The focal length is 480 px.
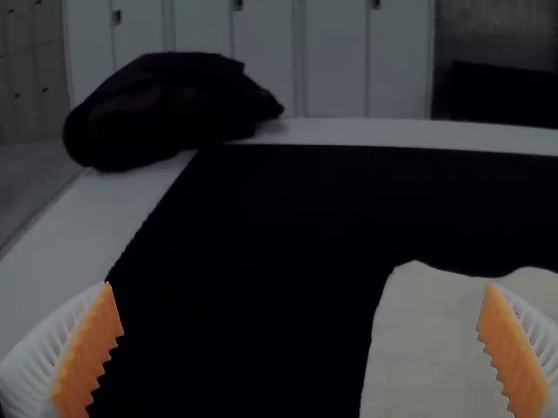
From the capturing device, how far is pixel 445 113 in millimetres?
3711

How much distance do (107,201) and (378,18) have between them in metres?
2.71

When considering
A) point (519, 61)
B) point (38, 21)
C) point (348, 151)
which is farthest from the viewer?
point (519, 61)

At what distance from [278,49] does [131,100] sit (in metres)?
2.47

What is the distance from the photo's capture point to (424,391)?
0.34 metres

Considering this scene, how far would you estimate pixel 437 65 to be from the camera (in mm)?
3575

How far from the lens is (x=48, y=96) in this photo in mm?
3301

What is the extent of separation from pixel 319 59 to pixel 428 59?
2.461ft

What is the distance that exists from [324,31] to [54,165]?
214.0 cm

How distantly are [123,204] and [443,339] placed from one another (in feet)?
1.66

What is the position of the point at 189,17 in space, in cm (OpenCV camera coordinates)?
(-79.1, -137.8, 296.6)

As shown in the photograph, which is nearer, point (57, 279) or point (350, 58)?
point (57, 279)

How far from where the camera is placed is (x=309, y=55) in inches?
121.25

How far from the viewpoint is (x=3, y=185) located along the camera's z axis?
2.76 meters

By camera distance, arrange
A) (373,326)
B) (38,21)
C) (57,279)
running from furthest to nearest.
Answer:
1. (38,21)
2. (57,279)
3. (373,326)

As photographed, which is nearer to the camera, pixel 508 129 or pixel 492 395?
pixel 492 395

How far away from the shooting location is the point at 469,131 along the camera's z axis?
1.01m

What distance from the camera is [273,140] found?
925mm

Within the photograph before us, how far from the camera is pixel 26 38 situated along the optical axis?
3.05 m

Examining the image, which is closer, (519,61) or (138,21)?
(138,21)

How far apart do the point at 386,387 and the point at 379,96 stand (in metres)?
3.05

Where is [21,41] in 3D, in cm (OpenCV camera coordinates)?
(-237.0, -147.8, 305.5)

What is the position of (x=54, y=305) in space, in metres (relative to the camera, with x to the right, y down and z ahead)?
(-0.273, 0.096, 0.451)
